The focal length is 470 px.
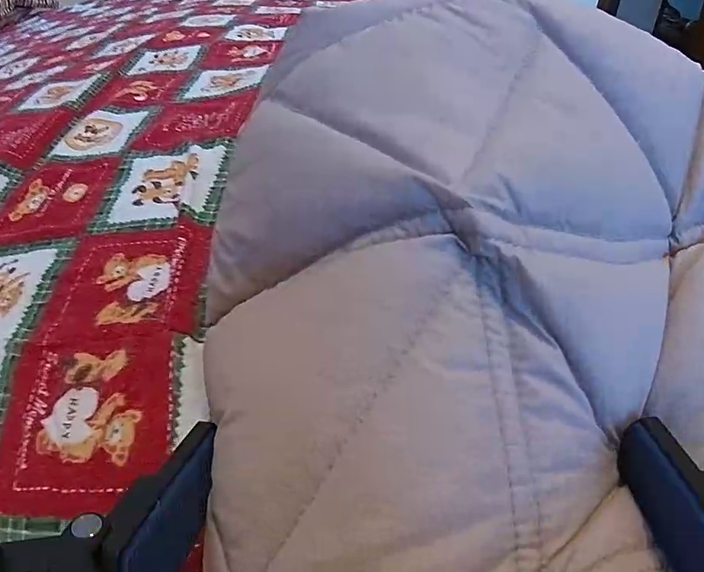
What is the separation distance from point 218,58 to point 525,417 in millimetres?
514

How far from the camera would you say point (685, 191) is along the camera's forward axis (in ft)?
0.353

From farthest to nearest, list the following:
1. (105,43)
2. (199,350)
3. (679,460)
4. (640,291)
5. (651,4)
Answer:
(651,4)
(105,43)
(199,350)
(640,291)
(679,460)

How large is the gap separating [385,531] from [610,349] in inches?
2.49

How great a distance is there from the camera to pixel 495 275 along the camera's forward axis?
0.317 feet

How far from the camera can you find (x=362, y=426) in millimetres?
89

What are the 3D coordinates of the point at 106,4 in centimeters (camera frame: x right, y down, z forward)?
(-63.8, -68.3, 89.2)

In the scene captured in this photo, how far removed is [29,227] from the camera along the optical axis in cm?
24.6

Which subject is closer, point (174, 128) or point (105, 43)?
point (174, 128)

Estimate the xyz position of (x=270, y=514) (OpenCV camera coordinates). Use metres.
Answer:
(-0.018, 0.046, 0.086)

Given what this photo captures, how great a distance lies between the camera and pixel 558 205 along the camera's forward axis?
0.099 m

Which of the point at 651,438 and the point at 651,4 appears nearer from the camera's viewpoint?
the point at 651,438

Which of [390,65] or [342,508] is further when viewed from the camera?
[390,65]

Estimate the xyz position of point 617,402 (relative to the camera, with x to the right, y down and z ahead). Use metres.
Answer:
(0.060, 0.027, 0.093)

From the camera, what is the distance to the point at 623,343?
0.312 feet

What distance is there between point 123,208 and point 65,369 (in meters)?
0.120

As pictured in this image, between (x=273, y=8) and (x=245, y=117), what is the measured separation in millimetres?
495

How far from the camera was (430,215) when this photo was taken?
10.0 cm

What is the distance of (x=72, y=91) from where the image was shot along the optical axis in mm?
394

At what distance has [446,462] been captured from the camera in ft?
0.273

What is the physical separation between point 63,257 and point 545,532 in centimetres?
25.9

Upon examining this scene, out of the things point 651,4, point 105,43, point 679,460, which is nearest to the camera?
point 679,460
